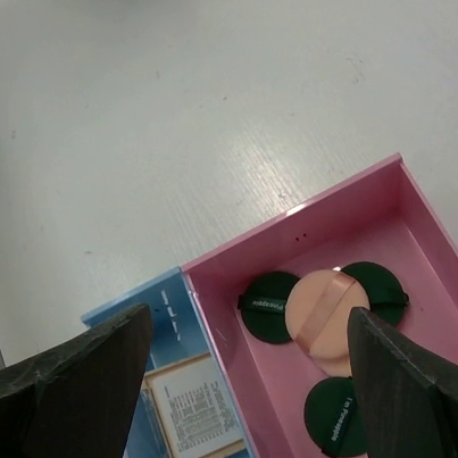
Q1. To tow the tray at 425,205 toward the nearer side edge of the picture, do you pull it right?
A1. yes

Q2. For the slowest grab of the tray at 425,205, should the gripper parked at the left or right edge of the picture be used?
A2. left

